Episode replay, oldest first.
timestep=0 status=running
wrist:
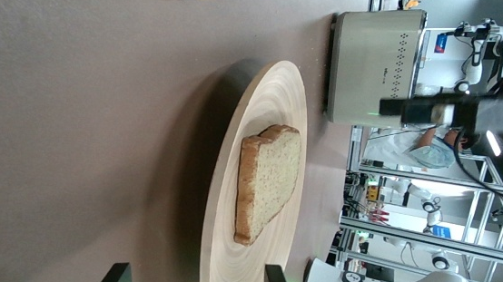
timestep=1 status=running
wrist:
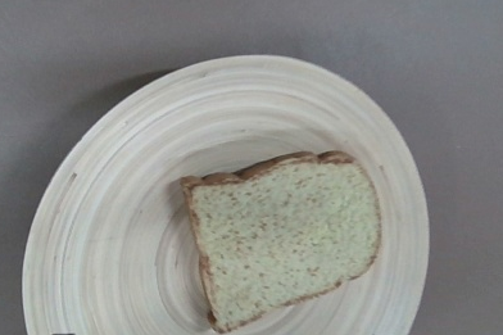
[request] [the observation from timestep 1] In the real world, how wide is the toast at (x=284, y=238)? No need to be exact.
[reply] Just about 14cm.
